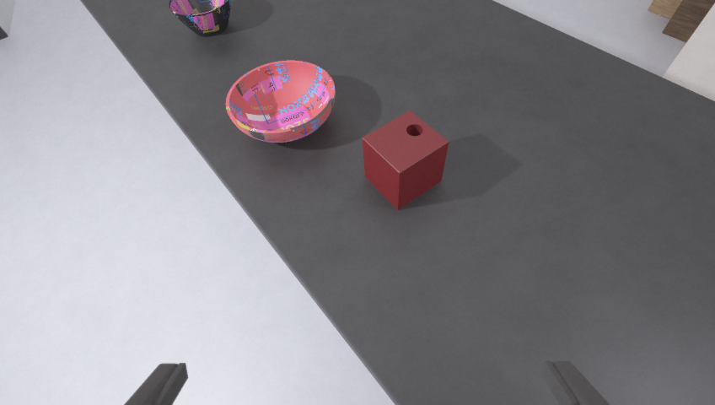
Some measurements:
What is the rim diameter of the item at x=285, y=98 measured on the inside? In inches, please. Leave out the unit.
5.7
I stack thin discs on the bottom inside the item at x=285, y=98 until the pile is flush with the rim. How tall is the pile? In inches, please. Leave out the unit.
1.9
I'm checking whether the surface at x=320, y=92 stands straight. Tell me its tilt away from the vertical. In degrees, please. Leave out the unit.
40
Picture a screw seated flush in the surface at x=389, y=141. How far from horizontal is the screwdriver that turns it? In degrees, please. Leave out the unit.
90
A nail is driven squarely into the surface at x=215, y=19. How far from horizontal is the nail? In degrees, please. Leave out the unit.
23
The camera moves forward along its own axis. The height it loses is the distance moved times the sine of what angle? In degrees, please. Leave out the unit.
55
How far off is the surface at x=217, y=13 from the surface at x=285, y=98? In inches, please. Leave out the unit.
9.3
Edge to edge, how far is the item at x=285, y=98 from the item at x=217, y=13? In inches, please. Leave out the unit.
7.6
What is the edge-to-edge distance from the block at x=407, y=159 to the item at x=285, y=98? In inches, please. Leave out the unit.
3.4
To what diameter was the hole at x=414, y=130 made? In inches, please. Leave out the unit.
0.8
